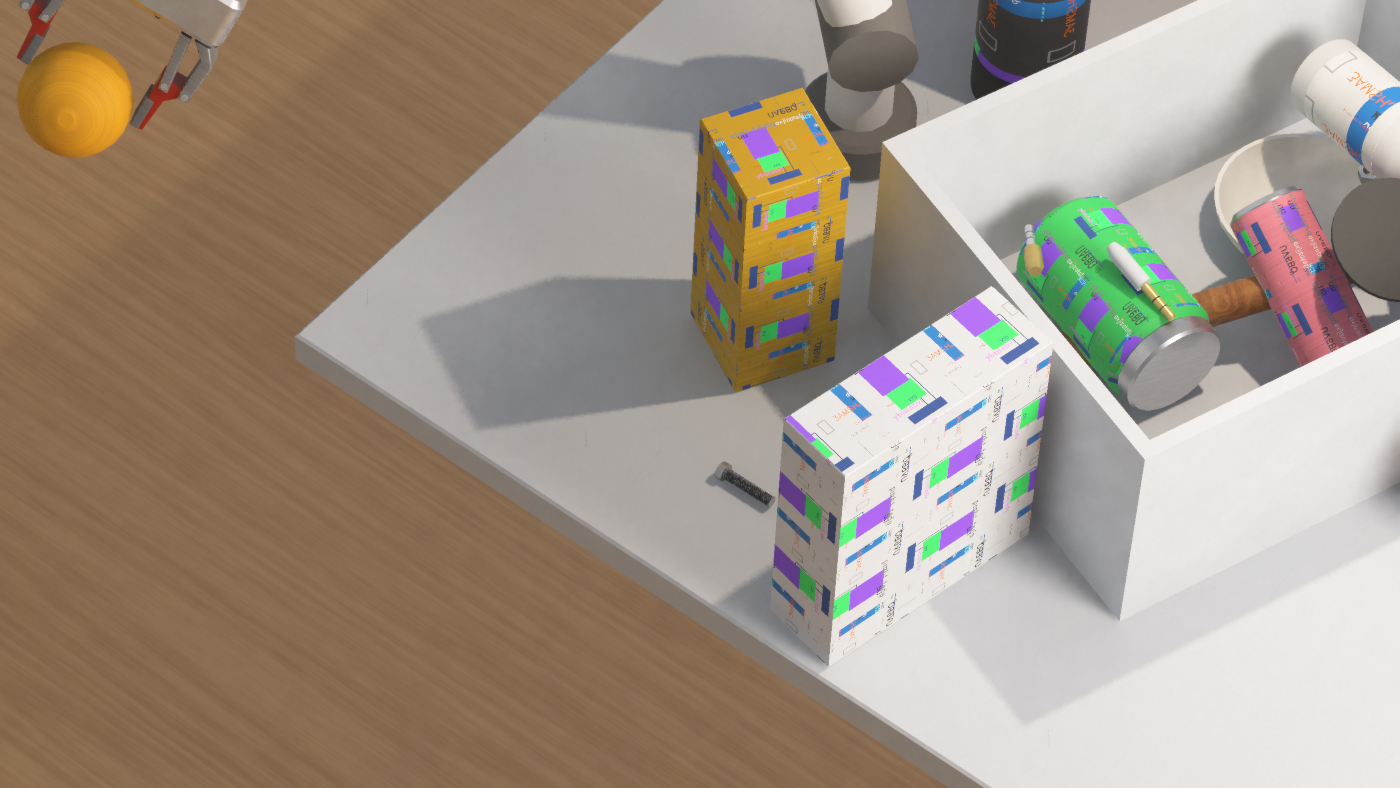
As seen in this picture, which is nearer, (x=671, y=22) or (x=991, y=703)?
(x=991, y=703)

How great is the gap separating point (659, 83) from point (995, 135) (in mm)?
306

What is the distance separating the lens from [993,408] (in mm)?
3413

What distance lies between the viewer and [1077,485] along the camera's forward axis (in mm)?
3496

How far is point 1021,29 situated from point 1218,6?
0.15 metres

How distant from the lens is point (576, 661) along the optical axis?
4572 millimetres

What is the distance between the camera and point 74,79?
358.5cm

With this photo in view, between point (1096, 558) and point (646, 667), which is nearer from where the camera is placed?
point (1096, 558)

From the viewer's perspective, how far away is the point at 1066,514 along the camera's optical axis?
3.53 metres

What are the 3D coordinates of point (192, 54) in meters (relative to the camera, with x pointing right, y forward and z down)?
(-0.461, 4.979, -0.308)

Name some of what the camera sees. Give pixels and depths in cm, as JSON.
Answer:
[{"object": "bolt", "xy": [743, 484], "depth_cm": 357.2}, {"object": "plug", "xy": [1032, 253], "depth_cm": 359.9}]

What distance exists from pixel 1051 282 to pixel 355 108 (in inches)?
56.76

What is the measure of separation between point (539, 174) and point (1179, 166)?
437 millimetres

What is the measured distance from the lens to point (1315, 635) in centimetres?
352.2

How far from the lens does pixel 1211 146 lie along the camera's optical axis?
375.1 centimetres

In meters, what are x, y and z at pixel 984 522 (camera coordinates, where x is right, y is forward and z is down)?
(0.182, 3.510, 0.082)

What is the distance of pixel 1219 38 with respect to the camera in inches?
144.04

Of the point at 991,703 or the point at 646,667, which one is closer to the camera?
the point at 991,703
